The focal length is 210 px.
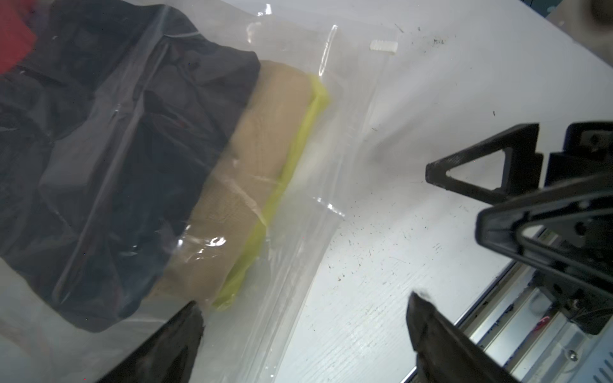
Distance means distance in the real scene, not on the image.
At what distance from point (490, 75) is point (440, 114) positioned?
114 mm

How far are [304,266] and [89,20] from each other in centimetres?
31.6

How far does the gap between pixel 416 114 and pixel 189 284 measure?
346 mm

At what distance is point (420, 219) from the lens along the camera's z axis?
27.5 centimetres

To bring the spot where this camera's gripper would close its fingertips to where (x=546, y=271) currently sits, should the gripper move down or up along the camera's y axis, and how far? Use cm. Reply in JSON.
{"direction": "up", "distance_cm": 1.8}

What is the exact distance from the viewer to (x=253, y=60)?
8.18 inches

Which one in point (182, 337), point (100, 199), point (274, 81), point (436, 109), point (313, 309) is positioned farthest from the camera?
point (436, 109)

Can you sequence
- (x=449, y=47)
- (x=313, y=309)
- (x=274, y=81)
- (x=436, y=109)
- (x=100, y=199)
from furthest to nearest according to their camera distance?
(x=449, y=47)
(x=436, y=109)
(x=313, y=309)
(x=274, y=81)
(x=100, y=199)

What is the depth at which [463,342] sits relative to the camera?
68 mm

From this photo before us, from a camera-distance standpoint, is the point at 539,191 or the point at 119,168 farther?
the point at 119,168

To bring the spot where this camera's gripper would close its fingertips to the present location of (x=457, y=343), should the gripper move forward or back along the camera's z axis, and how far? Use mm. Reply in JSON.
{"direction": "back", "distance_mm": 28}

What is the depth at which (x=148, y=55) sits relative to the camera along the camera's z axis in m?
0.184

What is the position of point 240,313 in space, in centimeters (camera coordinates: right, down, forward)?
(-7.2, 13.3, 24.1)

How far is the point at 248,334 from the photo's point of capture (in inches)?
9.28

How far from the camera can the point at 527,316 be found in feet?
0.801

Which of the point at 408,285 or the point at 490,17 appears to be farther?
the point at 490,17

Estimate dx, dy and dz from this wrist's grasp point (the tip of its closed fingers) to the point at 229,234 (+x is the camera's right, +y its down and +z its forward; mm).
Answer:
(-70, -9, 103)

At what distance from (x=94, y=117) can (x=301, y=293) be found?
251 mm

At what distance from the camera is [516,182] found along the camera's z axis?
0.168m

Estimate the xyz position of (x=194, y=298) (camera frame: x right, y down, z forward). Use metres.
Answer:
(-0.098, 0.092, 0.190)

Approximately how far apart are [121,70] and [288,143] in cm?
15.8

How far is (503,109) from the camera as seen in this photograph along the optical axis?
1.052ft

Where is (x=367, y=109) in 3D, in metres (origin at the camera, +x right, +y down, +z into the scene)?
(0.093, -0.108, 0.320)

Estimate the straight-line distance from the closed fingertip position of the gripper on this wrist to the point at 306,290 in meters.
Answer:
0.167

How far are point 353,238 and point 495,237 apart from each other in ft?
0.599

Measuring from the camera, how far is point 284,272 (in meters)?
0.255
